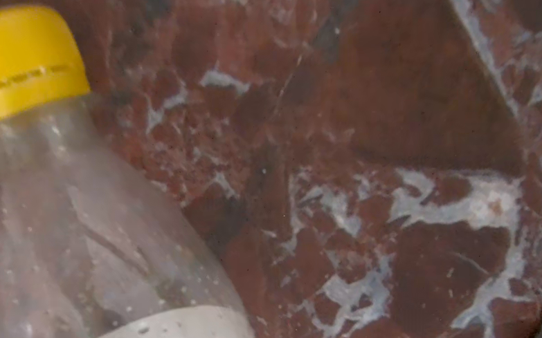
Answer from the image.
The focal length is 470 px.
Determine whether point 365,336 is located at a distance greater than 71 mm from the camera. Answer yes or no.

Yes.

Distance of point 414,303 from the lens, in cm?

Somewhere near 17.2 cm.

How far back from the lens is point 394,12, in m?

Roughly 0.166 m.

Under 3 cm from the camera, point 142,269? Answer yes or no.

No.

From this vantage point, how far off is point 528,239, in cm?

Looks like 19.0 cm.

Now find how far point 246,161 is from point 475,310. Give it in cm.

Estimated: 10.1 cm.

